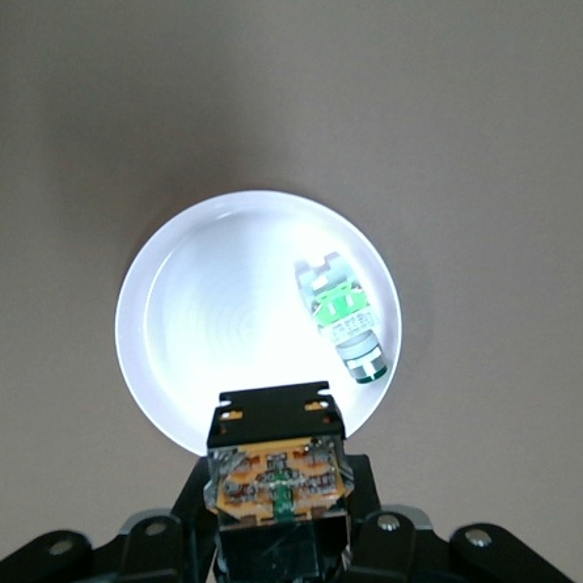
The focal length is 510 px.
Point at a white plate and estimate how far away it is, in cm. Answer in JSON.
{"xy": [212, 320], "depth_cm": 33.8}
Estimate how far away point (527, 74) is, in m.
0.329
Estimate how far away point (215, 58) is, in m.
0.311
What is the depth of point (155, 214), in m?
0.325
